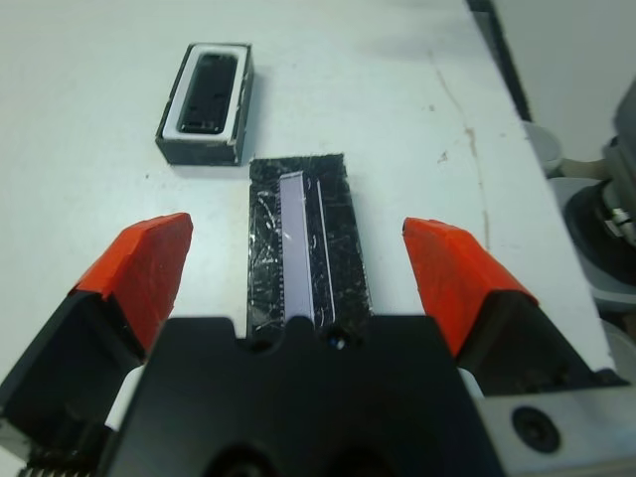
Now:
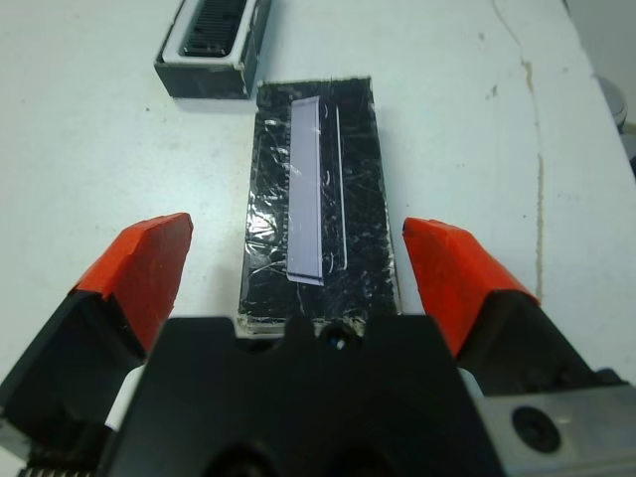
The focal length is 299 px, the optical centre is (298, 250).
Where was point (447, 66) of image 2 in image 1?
[405, 135]
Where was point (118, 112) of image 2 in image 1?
[120, 179]
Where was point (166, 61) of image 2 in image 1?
[166, 137]
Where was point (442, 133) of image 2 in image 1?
[405, 194]
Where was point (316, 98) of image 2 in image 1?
[300, 173]
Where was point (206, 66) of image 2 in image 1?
[202, 142]
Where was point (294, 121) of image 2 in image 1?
[283, 193]
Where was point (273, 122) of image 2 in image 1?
[265, 194]
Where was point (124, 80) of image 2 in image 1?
[123, 149]
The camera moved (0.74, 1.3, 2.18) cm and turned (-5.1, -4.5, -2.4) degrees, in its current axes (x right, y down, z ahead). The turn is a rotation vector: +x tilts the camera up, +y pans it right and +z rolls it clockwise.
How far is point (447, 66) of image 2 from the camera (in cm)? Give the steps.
Match in image 1: (405, 135)
Lens distortion: small
Corrected for the turn = (405, 135) rotated by (5.1, 4.5, 2.4) degrees = (443, 104)
Disparity in y = 104 - 66 = 38 px
Pixels from centre = 104 - 250 = -146 px
Depth = (focal length * move down - pixels from centre * move ahead) / disparity = (299 * 1.3 - (-146) * 2.18) / 38 = (388.7 - (-318.28)) / 38 = 706.98 / 38 = 18.6 cm
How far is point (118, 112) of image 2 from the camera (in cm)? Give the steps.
Match in image 1: (120, 179)
Lens distortion: small
Corrected for the turn = (120, 179) rotated by (5.1, 4.5, 2.4) degrees = (150, 147)
Disparity in y = 147 - 112 = 35 px
Pixels from centre = 147 - 250 = -103 px
Depth = (focal length * move down - pixels from centre * move ahead) / disparity = (299 * 1.3 - (-103) * 2.18) / 35 = (388.7 - (-224.54)) / 35 = 613.24 / 35 = 17.5 cm
